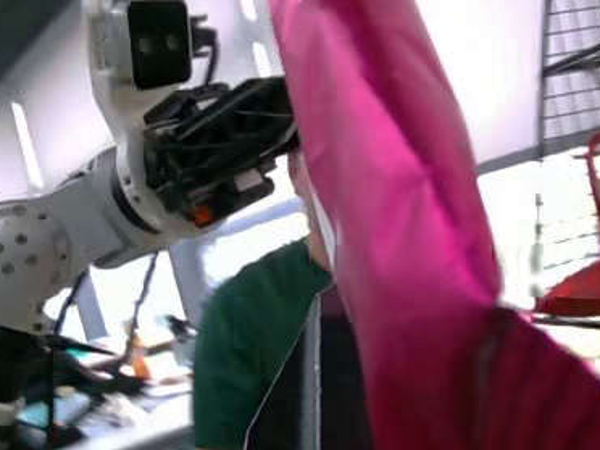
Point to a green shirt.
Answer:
(250, 352)

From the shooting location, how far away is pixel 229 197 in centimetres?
32.4

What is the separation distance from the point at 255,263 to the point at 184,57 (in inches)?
24.73

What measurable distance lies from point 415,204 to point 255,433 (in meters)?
0.031

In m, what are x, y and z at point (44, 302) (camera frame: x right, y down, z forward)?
(-0.133, 0.041, 0.334)

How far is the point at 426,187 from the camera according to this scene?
2.65 inches

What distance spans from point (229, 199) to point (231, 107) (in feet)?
0.154

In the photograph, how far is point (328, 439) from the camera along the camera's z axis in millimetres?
65

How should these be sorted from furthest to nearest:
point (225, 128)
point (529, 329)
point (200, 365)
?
point (200, 365)
point (225, 128)
point (529, 329)

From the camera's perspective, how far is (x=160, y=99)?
0.331m

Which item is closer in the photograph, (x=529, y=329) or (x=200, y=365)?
(x=529, y=329)

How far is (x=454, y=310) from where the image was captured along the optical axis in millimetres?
61

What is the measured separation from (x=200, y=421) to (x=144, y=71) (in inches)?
27.83

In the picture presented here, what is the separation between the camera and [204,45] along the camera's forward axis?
0.353m

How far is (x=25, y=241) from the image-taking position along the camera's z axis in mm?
324

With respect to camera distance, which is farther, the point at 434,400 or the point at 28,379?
the point at 28,379

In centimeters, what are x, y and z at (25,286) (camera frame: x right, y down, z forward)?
(-13.9, 3.1, 32.4)

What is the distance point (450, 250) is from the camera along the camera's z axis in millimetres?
64
